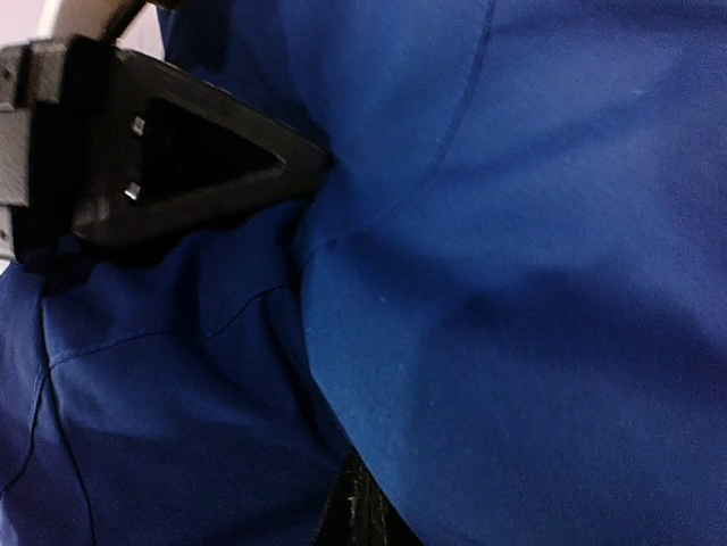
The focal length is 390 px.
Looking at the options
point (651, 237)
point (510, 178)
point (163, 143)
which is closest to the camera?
point (651, 237)

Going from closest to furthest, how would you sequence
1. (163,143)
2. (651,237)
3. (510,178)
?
(651,237) < (510,178) < (163,143)

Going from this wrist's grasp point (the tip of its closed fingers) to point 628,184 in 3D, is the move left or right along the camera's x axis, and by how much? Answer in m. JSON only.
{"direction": "right", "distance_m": 0.047}

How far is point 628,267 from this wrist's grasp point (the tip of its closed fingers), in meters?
0.078

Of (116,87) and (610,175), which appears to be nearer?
(610,175)

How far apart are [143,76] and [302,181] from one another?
65 mm

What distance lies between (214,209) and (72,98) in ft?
0.198

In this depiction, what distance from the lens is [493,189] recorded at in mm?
82

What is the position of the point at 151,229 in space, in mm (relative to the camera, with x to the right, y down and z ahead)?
(-72, -14, 117)

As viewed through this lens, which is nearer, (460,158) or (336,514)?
(336,514)

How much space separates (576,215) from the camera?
6.7 cm

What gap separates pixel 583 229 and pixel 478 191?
2.7cm

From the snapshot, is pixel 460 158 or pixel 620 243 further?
pixel 460 158

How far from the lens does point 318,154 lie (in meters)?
0.125

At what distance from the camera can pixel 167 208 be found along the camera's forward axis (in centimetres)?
11.6

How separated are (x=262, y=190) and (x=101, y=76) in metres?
0.068

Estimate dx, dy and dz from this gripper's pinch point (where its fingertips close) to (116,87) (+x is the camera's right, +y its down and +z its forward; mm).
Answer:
(-81, -111, 3)

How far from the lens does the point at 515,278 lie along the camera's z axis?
0.078 meters

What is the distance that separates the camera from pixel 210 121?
11.2 centimetres

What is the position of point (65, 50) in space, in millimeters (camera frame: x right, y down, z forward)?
(-84, -61, 73)

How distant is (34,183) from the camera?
0.087 meters

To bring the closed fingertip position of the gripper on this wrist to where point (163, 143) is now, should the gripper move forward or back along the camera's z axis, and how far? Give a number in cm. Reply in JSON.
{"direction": "forward", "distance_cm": 2.0}

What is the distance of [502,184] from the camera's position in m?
0.080

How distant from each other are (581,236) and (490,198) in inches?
0.92

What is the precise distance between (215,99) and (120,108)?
0.105 feet

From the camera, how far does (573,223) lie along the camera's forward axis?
6.8 cm

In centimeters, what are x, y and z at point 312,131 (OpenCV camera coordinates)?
(-1.8, -4.9, 12.8)
